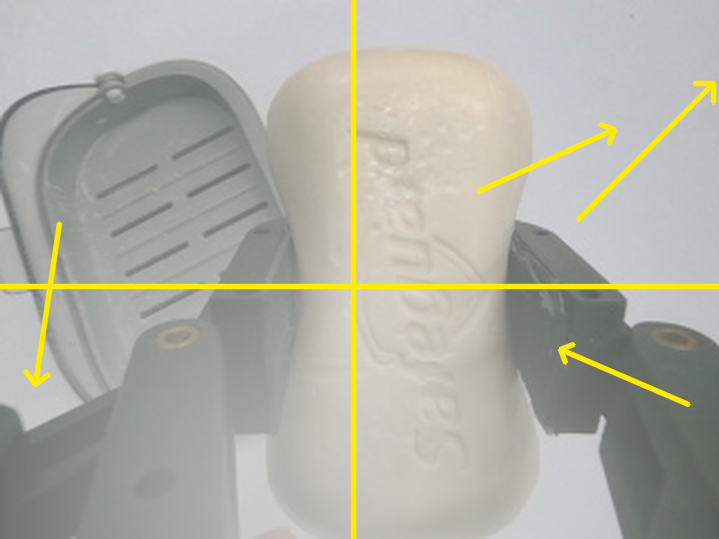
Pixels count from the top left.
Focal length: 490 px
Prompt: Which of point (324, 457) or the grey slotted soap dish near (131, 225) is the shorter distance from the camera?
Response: point (324, 457)

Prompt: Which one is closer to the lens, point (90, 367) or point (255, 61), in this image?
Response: point (90, 367)

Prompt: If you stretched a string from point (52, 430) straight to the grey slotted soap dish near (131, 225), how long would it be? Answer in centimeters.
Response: approximately 12.6 centimeters

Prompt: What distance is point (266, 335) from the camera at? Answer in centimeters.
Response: approximately 7.3 centimeters

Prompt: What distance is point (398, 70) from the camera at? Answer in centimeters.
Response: approximately 7.7 centimeters

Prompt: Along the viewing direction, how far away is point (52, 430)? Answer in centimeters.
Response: approximately 6.5 centimeters

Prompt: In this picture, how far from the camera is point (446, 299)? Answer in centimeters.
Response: approximately 7.8 centimeters

